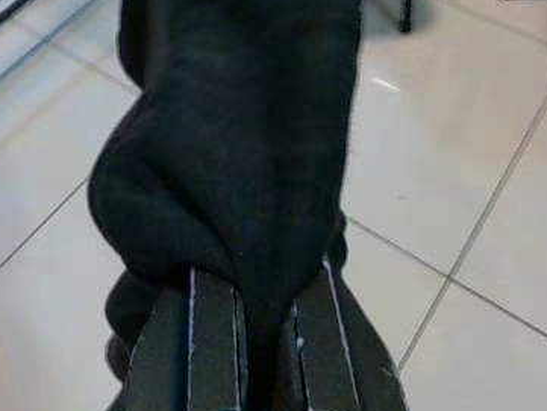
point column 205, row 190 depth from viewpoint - 89 millimeters
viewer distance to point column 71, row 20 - 1128 millimeters
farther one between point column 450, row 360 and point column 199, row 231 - point column 450, row 360
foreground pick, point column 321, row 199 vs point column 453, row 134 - point column 321, row 199
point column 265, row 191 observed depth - 90 millimeters
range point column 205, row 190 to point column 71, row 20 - 1159 millimeters
